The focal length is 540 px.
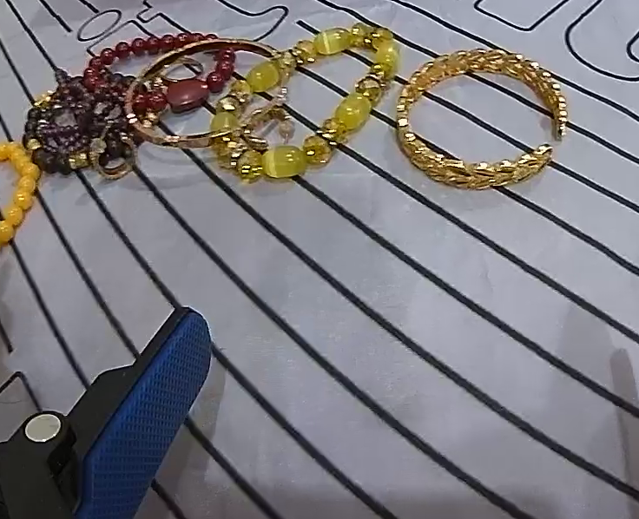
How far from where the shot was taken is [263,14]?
224 millimetres

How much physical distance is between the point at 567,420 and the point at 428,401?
3.3cm

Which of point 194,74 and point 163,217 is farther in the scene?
point 194,74

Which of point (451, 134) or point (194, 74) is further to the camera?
point (194, 74)

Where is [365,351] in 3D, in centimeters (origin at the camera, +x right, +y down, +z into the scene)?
(1.1, 2.3, 13.5)

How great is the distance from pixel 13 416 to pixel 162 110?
4.90 inches

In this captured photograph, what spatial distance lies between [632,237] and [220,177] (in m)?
0.13

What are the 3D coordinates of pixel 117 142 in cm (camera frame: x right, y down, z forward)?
(-7.7, -4.0, 19.0)

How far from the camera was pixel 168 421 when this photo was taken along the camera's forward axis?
102 millimetres

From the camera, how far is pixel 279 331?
0.469 feet

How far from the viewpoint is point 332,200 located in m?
0.16

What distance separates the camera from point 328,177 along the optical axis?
0.552 ft

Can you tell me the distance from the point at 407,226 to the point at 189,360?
7.4 centimetres

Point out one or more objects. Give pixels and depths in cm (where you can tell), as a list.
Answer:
- gold cuff (482, 123): 16.8 cm
- thin gold bangle (182, 93)
- pale yellow stone bracelet (308, 114)

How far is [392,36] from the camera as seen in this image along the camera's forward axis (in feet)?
0.64

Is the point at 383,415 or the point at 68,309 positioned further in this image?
the point at 68,309

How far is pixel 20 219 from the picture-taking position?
18.2 centimetres

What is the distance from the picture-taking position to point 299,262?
0.503 ft
